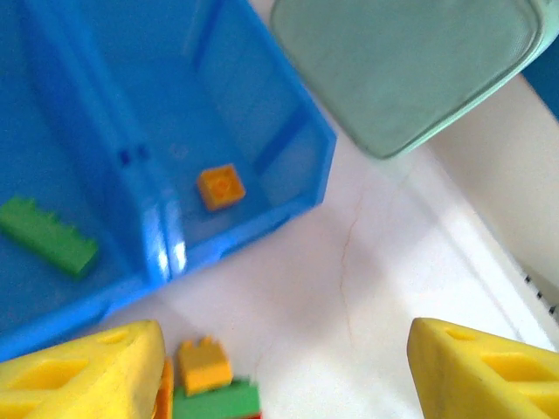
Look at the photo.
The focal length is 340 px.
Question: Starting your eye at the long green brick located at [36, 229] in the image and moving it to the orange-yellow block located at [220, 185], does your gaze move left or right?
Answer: Right.

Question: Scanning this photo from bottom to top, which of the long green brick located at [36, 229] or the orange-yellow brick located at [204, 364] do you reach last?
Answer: The long green brick.

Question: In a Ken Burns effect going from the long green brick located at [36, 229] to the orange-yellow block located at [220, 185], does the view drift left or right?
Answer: Right.

